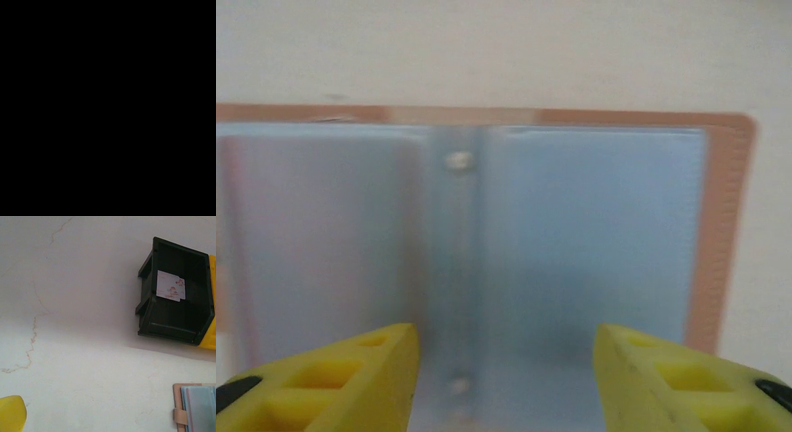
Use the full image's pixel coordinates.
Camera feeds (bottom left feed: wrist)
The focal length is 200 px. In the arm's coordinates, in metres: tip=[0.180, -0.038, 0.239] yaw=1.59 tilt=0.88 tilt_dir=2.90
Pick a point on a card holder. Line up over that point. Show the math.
Card holder: at (205, 414)
Where the gripper would land: (78, 410)
Error right in the image ~ 0.218 m
Error up in the image ~ -0.008 m
Image right, in the arm's axes = (cos(yaw), sin(yaw)) = (cos(1.59), sin(1.59)) = (-0.019, 1.000)
Image up, in the arm's axes = (-sin(yaw), cos(yaw)) = (-1.000, -0.019)
Move = error right * image right + error up * image up = 0.218 * (-0.019, 1.000) + (-0.008) * (-1.000, -0.019) = (0.004, 0.218) m
Target = tip + move = (0.180, -0.038) + (0.004, 0.218) = (0.184, 0.180) m
Length of the move = sqrt(0.004**2 + 0.218**2) = 0.218 m
Lined up already (within 0.02 m)? 0.218 >= 0.02, so no
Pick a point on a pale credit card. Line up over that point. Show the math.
Pale credit card: at (170, 285)
Where the gripper would land: (78, 410)
Error right in the image ~ 0.176 m
Error up in the image ~ 0.249 m
Image right, in the arm's axes = (cos(yaw), sin(yaw)) = (cos(1.59), sin(1.59)) = (-0.019, 1.000)
Image up, in the arm's axes = (-sin(yaw), cos(yaw)) = (-1.000, -0.019)
Move = error right * image right + error up * image up = 0.176 * (-0.019, 1.000) + 0.249 * (-1.000, -0.019) = (-0.252, 0.171) m
Target = tip + move = (0.180, -0.038) + (-0.252, 0.171) = (-0.072, 0.133) m
Length of the move = sqrt((-0.252)**2 + 0.171**2) = 0.305 m
Lined up already (within 0.02 m)? 0.305 >= 0.02, so no
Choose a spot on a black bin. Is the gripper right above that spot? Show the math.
Black bin: at (149, 297)
Where the gripper would land: (78, 410)
Error right in the image ~ 0.093 m
Error up in the image ~ 0.167 m
Image right, in the arm's axes = (cos(yaw), sin(yaw)) = (cos(1.59), sin(1.59)) = (-0.019, 1.000)
Image up, in the arm's axes = (-sin(yaw), cos(yaw)) = (-1.000, -0.019)
Move = error right * image right + error up * image up = 0.093 * (-0.019, 1.000) + 0.167 * (-1.000, -0.019) = (-0.169, 0.090) m
Target = tip + move = (0.180, -0.038) + (-0.169, 0.090) = (0.011, 0.052) m
Length of the move = sqrt((-0.169)**2 + 0.090**2) = 0.191 m
Lined up (within 0.02 m)? 0.191 >= 0.02, so no
